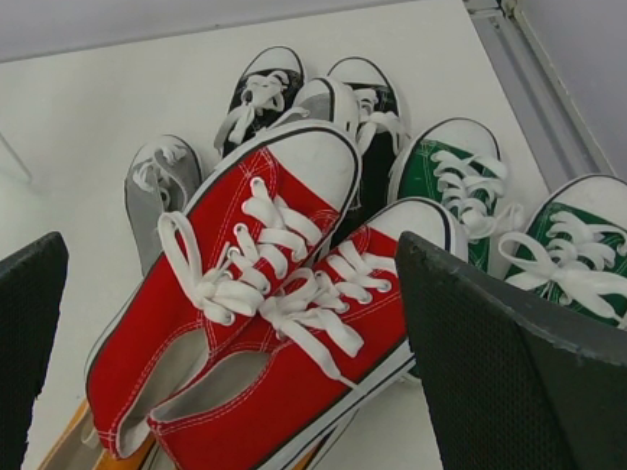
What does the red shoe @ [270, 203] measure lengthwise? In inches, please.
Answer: 9.2
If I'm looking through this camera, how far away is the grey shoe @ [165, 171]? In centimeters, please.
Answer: 46.8
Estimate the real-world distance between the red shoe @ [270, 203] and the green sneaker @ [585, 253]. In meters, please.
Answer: 0.234
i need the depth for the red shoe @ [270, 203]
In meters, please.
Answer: 0.367
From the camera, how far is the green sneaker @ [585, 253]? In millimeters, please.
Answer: 401
